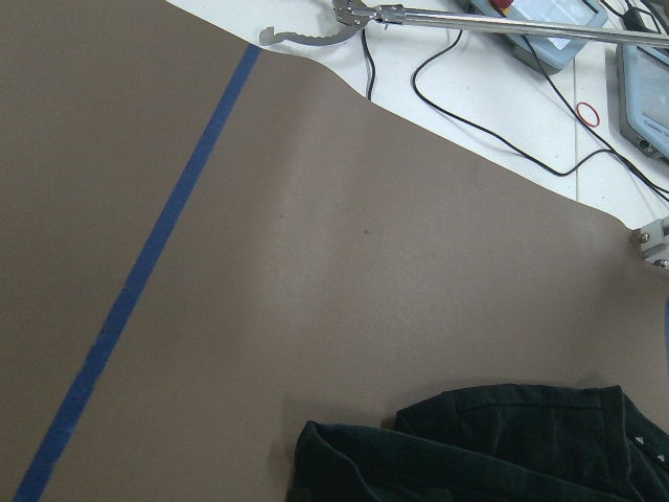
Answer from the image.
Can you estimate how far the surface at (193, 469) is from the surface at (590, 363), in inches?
11.2 in.
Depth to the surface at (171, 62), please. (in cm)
33.4 cm.
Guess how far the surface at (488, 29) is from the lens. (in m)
0.616 m.
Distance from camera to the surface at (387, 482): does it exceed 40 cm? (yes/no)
No.
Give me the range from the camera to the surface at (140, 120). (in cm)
30.7 cm.
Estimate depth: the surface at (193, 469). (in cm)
23.9 cm.
